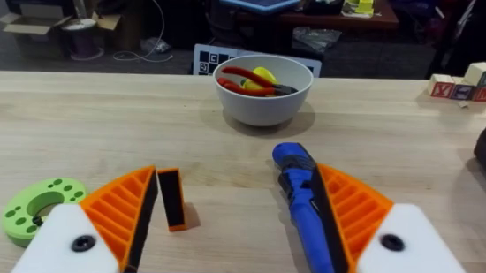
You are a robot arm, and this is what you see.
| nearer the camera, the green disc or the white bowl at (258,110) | green disc |
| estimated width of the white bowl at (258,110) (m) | 0.128 |
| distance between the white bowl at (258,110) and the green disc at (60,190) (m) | 0.268 |
